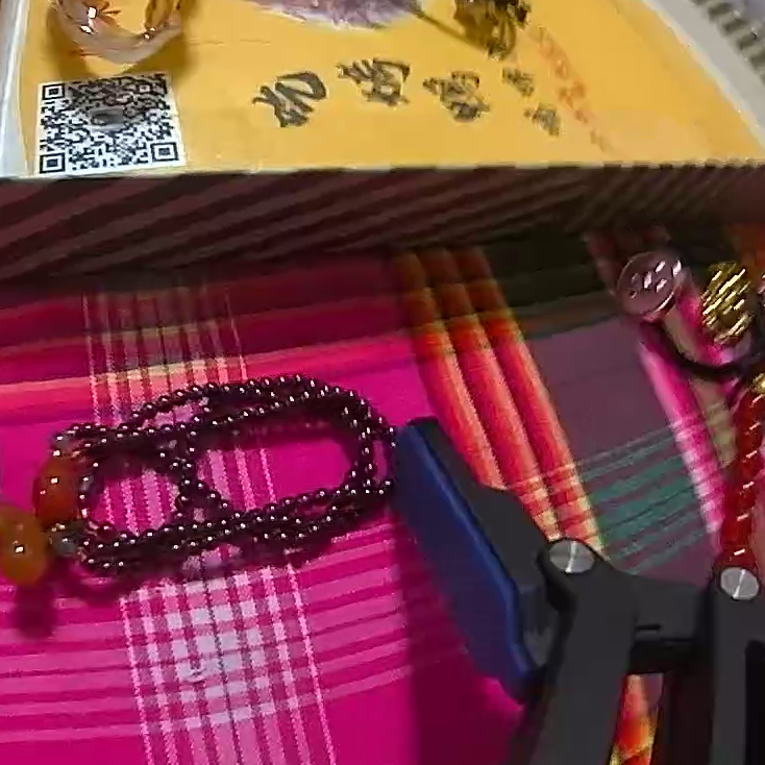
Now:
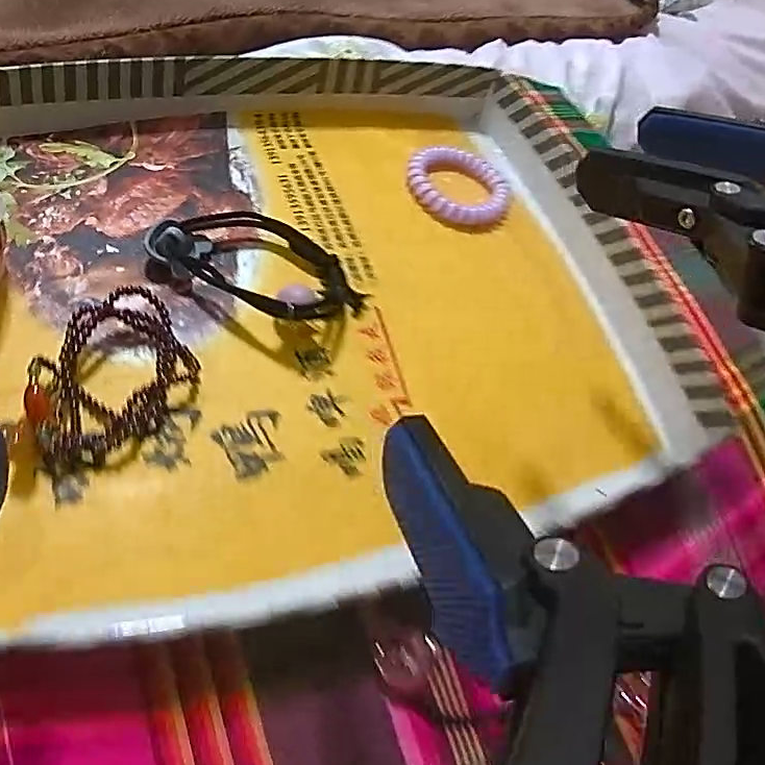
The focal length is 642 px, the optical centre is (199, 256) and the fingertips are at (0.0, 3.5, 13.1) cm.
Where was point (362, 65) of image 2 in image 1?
out of view
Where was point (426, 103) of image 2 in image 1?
out of view
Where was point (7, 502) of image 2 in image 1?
[229, 121]
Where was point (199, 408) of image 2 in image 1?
[406, 63]
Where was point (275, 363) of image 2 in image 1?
[464, 44]
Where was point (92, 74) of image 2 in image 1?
out of view
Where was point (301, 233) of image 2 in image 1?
out of view
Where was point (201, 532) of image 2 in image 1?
[433, 150]
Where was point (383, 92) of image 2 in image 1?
out of view
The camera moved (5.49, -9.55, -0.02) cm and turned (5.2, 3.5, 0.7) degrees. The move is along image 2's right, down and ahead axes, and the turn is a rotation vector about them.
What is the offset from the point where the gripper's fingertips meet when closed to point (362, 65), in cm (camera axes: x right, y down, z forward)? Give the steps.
Match in image 1: out of view, so can't triangulate
Depth ≈ 30.5 cm
Right of the camera ≈ 8.2 cm
Down from the camera ≈ -9.6 cm
From the fingertips = (right, down, depth) - fingertips = (8.2, -9.6, 30.5) - (0.0, 3.5, 13.1) = (8.2, -13.1, 17.4) cm
If I closed now, would that point be between the fingertips? no
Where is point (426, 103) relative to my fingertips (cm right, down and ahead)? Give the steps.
Match in image 1: out of view, so can't triangulate
Depth ≈ 32.5 cm
Right of the camera ≈ 12.3 cm
Down from the camera ≈ -8.3 cm
From the fingertips = (right, down, depth) - fingertips = (12.3, -8.3, 32.5) - (0.0, 3.5, 13.1) = (12.3, -11.8, 19.4) cm
If I closed now, would that point be between the fingertips? no
